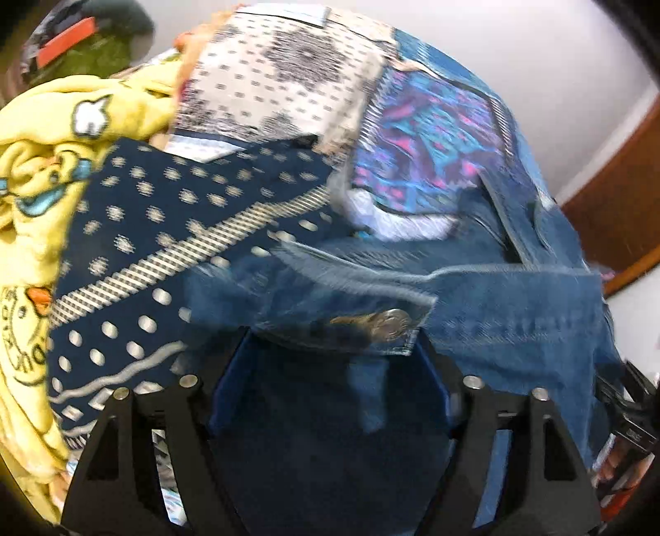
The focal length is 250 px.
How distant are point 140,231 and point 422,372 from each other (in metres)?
0.168

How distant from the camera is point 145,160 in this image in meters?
0.140

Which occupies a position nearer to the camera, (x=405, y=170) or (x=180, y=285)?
(x=180, y=285)

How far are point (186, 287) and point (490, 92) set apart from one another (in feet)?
1.856

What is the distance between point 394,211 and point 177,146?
215mm

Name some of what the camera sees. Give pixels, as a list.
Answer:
- metal button (392, 324)

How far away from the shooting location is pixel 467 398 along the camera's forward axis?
0.064 metres

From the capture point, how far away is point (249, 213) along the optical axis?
16.6 centimetres

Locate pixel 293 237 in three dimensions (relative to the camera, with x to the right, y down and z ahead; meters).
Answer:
(-0.024, -0.019, 0.168)

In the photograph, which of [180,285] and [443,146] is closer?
[180,285]

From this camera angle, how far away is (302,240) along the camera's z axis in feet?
0.554

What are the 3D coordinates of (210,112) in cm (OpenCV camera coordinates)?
(-12.1, -15.6, 20.1)

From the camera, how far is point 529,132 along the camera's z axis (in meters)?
1.050

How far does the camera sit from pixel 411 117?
0.870ft

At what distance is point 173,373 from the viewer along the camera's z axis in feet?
0.355

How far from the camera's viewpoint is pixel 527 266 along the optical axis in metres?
0.132

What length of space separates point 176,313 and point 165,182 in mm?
93

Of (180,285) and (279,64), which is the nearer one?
(180,285)
